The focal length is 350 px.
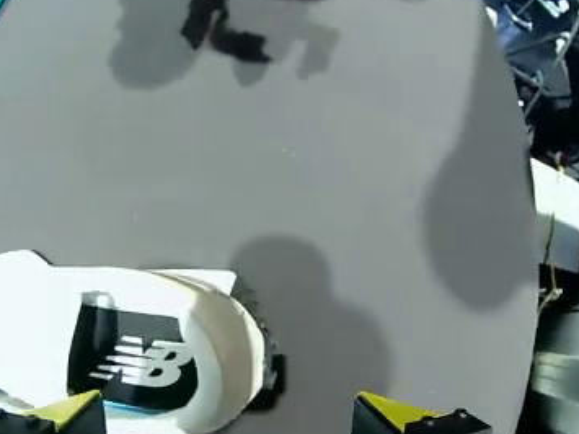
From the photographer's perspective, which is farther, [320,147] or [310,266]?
[320,147]

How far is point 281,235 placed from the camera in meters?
0.239

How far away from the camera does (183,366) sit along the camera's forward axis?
17.1 centimetres

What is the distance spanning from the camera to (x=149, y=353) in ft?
0.567

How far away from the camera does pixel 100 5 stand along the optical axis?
266mm

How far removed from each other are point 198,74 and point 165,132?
5.9 centimetres

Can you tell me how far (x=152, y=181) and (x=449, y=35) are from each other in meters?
0.347

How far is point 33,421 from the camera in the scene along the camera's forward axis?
55 millimetres

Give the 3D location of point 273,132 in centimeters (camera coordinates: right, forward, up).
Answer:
(-1.1, 25.7, 6.4)

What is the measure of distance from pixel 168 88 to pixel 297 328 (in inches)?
8.19

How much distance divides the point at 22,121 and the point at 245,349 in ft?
0.890

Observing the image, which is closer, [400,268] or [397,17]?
[400,268]

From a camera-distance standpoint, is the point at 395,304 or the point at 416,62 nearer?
the point at 395,304

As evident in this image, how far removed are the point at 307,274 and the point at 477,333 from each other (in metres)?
0.158

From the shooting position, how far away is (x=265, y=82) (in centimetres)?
26.6

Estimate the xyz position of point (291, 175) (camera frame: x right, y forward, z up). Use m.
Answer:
(0.001, 0.251, 0.030)

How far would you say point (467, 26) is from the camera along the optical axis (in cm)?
33.5

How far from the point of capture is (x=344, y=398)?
0.221 metres

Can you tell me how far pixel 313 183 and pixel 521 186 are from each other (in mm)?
220

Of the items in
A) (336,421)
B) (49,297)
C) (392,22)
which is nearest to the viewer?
(49,297)

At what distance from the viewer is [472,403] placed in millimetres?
236

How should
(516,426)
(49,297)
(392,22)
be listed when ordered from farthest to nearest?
1. (392,22)
2. (516,426)
3. (49,297)

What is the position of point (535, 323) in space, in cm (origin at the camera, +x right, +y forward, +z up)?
(24.6, 26.4, -8.9)
